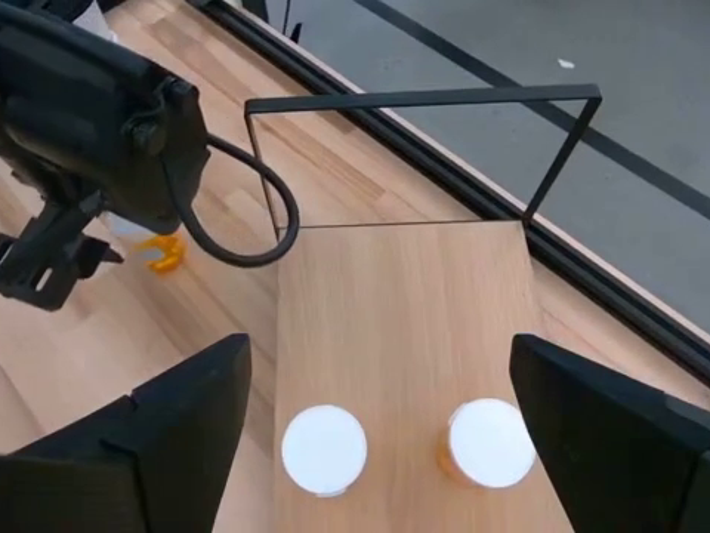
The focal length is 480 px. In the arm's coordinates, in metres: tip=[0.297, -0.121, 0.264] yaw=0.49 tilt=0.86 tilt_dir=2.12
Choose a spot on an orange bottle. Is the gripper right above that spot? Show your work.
Orange bottle: pixel (164, 255)
Going straight down, the gripper lands at: (377, 466)
Offset right in the picture ≈ -0.185 m
Offset up in the picture ≈ 0.180 m
Picture right, in the arm's axes = (cos(yaw), sin(yaw)) = (cos(0.49), sin(0.49)) = (0.882, 0.471)
Picture up, in the arm's axes = (-sin(yaw), cos(yaw)) = (-0.471, 0.882)
Move = offset right * picture right + offset up * picture up = -0.185 * (0.882, 0.471) + 0.180 * (-0.471, 0.882) = (-0.248, 0.072) m
Goal = tip + move = (0.297, -0.121) + (-0.248, 0.072) = (0.049, -0.049) m
Length of the move = sqrt((-0.248)^2 + 0.072^2) = 0.258 m
Lined up (within 0.02 m)? 0.258 >= 0.02, so no
